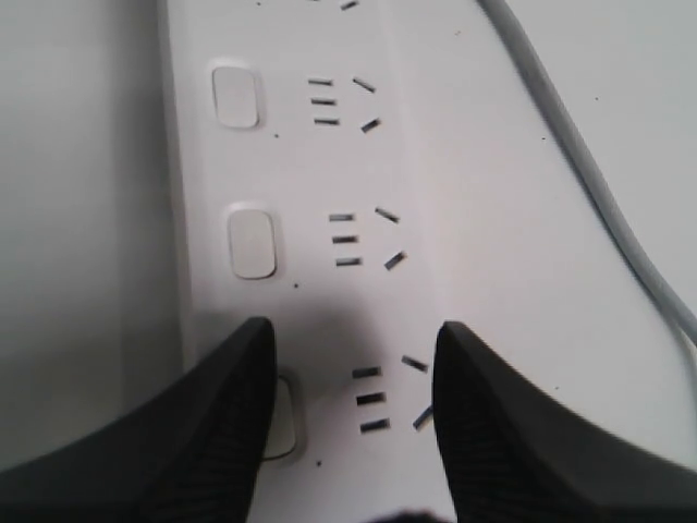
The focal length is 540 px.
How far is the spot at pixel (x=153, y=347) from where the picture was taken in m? 0.134 m
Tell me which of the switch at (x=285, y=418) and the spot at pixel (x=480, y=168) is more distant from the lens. The spot at pixel (x=480, y=168)
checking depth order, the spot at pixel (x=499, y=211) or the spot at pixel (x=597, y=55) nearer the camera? The spot at pixel (x=499, y=211)
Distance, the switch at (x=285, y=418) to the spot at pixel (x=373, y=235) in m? 0.051 m
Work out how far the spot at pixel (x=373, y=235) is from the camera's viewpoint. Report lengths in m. 0.143 m
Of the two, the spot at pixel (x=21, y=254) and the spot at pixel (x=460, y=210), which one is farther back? The spot at pixel (x=460, y=210)
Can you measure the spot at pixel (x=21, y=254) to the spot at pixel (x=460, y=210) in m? 0.127 m
